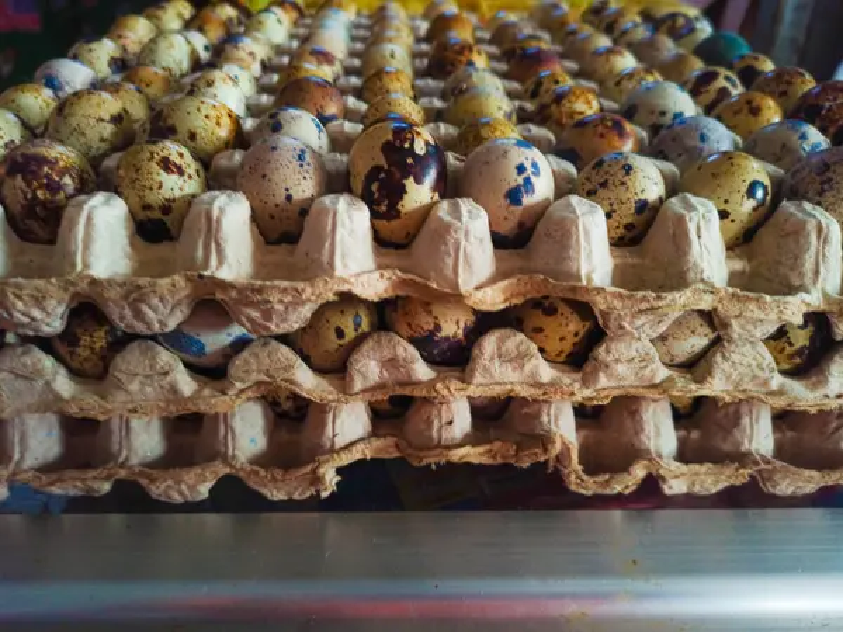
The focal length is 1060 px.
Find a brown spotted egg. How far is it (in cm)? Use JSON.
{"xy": [396, 177], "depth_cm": 27.2}
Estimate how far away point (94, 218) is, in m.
0.263
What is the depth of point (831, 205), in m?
0.283
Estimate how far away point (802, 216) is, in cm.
27.3
